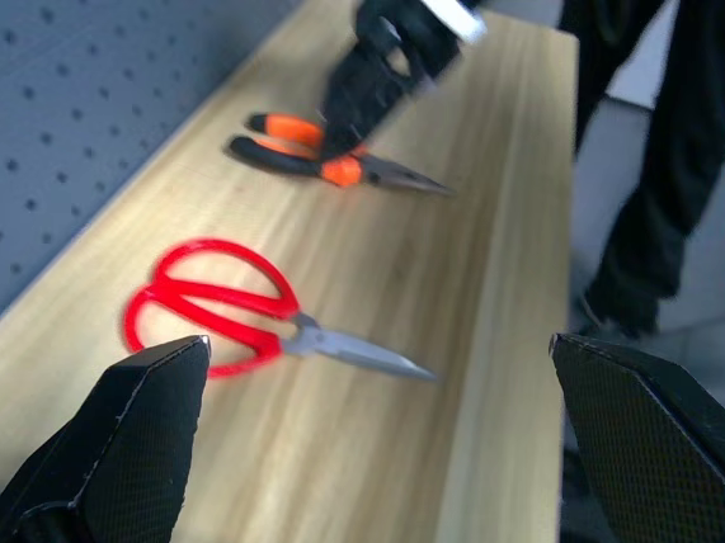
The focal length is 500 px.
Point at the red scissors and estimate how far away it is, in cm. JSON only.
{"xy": [170, 292], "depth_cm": 26.9}
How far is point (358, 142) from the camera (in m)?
0.319
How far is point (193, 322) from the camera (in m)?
0.264
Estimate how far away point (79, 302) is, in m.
0.262
